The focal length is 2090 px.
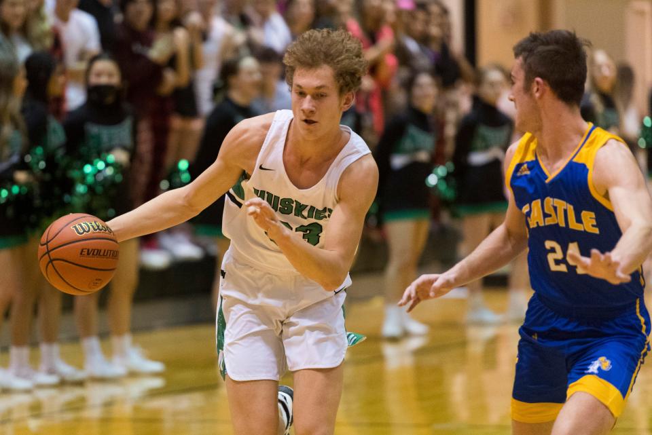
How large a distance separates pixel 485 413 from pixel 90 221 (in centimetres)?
494

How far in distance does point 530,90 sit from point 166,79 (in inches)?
395

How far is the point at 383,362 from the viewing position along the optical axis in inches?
620

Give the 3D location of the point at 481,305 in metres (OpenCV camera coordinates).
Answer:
(1.46, 0.82, 19.56)

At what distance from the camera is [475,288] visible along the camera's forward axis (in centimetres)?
1936

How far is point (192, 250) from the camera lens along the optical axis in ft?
60.4

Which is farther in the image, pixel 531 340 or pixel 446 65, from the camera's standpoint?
pixel 446 65

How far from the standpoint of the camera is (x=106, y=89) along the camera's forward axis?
14266 mm

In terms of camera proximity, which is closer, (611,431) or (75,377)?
(611,431)

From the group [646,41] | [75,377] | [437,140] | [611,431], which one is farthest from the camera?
[646,41]

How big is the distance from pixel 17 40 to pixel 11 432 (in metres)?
4.05

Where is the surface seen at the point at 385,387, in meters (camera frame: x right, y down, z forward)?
(0.39, 1.12, 13.77)

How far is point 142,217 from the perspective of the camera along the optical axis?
25.8 ft

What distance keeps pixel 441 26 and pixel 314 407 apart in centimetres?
1593

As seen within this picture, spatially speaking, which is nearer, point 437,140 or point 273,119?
point 273,119

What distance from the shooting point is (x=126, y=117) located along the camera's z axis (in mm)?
14750

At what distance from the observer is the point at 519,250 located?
8.05m

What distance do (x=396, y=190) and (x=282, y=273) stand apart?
10004 millimetres

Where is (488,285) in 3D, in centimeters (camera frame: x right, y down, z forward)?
(194, 81, 2503)

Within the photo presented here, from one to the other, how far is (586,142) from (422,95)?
35.1ft

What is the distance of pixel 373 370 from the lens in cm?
1505

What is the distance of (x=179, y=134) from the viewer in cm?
1791

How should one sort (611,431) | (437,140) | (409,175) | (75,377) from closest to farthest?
(611,431)
(75,377)
(409,175)
(437,140)
